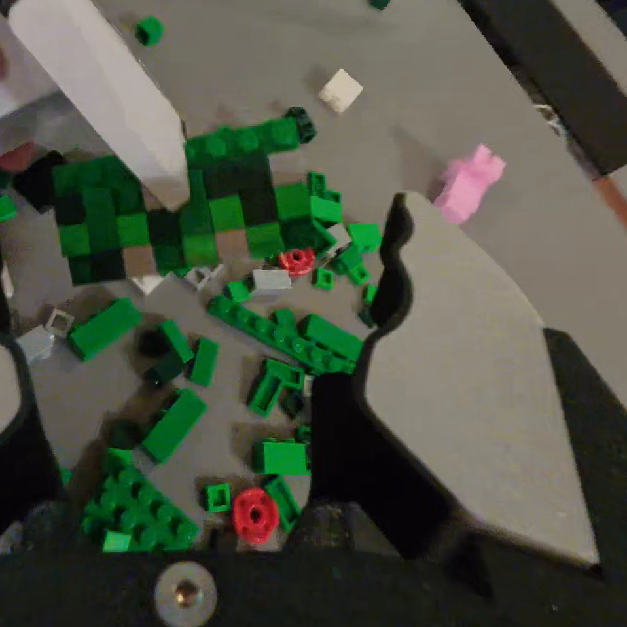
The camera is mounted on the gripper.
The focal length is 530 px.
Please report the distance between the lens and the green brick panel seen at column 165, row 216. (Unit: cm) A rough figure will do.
12
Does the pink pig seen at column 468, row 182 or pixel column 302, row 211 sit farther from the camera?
pink pig seen at column 468, row 182
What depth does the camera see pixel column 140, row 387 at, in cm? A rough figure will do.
18
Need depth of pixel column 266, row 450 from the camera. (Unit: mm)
189
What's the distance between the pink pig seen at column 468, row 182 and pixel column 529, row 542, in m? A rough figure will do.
0.24
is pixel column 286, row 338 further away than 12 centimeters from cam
Yes
